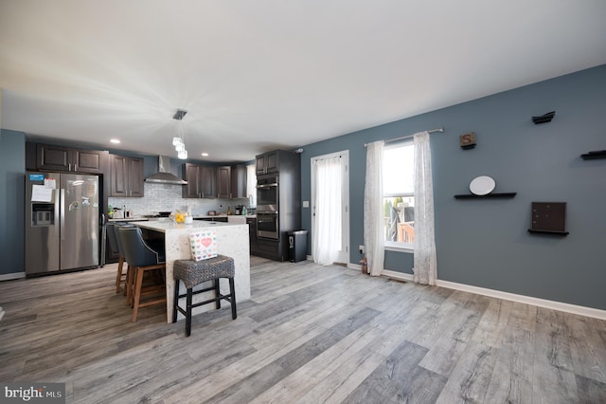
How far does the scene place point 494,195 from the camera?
291cm

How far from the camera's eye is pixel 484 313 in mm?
2512

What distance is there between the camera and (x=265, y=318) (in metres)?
2.45

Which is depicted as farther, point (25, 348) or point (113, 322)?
point (113, 322)

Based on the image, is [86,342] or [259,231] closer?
[86,342]

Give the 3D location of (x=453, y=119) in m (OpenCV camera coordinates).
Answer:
(2.05, -1.12, 3.27)

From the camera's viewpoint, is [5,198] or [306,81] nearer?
[306,81]

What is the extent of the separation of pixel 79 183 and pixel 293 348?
4918mm

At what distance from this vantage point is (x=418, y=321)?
2.37m

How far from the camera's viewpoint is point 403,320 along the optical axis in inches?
94.1

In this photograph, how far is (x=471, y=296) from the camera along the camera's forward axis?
2.97 meters

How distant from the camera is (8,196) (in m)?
3.94

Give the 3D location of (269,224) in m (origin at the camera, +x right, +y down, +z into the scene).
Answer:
(-0.73, 0.48, 5.20)

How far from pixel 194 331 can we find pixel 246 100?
263 centimetres

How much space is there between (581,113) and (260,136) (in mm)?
4237

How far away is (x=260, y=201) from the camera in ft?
17.9

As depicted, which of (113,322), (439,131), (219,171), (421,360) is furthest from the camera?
(219,171)

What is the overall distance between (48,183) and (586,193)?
24.4 ft

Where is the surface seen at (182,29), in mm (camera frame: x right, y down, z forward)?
(-920, -1310, 1821)

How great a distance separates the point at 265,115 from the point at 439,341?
3356 mm

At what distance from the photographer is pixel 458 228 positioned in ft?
10.6

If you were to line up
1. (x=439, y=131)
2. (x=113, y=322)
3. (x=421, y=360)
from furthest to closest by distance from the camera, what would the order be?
(x=439, y=131) → (x=113, y=322) → (x=421, y=360)

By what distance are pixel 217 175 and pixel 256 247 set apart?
2.61 m
